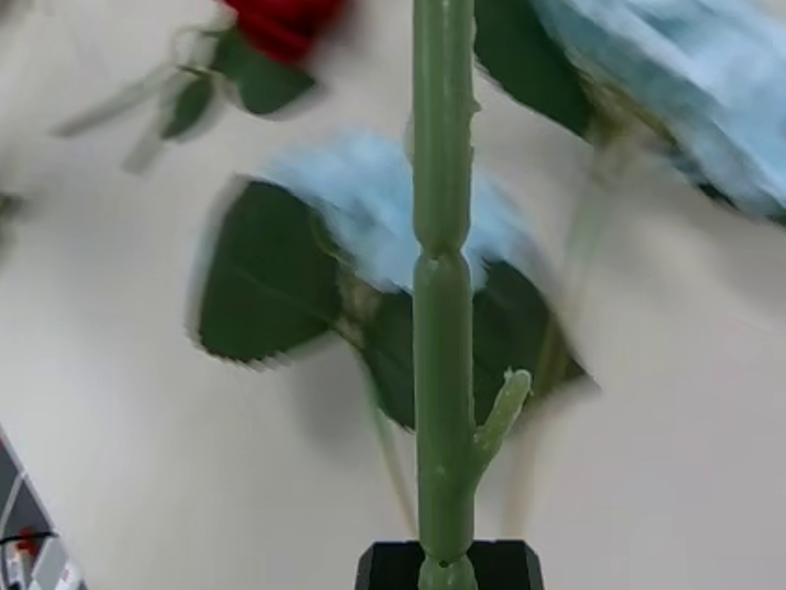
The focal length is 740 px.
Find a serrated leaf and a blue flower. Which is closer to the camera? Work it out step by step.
Serrated leaf: pixel (271, 273), depth ≈ 34.8 cm
Blue flower: pixel (687, 28), depth ≈ 25.0 cm
Compare the depths: 25.0 < 34.8
Answer: blue flower
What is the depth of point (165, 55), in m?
0.54
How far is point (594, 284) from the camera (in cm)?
34.1
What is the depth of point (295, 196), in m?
0.34
